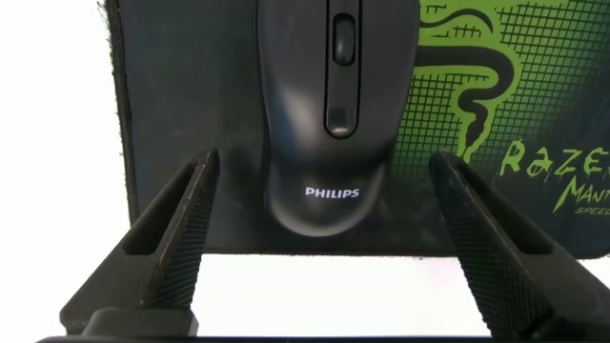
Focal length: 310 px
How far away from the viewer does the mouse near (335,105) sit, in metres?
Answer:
0.10
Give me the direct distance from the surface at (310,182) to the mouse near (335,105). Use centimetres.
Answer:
3
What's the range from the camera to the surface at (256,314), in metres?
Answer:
0.18
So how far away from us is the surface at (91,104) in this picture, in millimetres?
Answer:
130
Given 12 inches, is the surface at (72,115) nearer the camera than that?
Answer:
yes
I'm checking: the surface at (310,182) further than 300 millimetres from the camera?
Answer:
no
